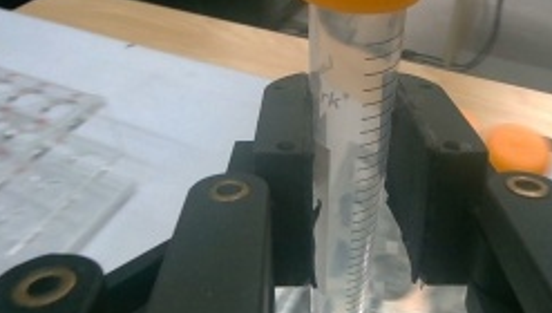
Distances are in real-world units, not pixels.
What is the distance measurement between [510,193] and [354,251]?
0.04 meters

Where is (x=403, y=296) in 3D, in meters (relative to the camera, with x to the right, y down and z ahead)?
(0.043, 0.047, 0.165)

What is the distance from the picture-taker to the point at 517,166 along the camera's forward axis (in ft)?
0.43

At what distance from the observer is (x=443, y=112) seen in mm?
85

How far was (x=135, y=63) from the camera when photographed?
1.368 ft

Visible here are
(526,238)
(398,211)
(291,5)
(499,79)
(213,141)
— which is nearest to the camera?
(526,238)

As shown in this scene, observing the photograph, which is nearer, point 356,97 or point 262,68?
point 356,97

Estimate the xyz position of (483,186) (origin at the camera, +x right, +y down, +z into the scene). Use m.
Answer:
(0.033, 0.005, 0.074)

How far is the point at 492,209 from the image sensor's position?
2.76 inches

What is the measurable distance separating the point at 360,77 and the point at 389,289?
0.11 m

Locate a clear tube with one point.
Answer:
[354,155]

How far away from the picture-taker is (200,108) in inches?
14.50

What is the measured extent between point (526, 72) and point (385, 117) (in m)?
1.69

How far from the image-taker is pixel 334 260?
0.10 meters

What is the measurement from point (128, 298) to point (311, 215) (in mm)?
30

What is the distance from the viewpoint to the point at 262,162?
0.255 ft

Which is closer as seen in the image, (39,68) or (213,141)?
(213,141)

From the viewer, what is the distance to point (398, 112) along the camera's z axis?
91 mm
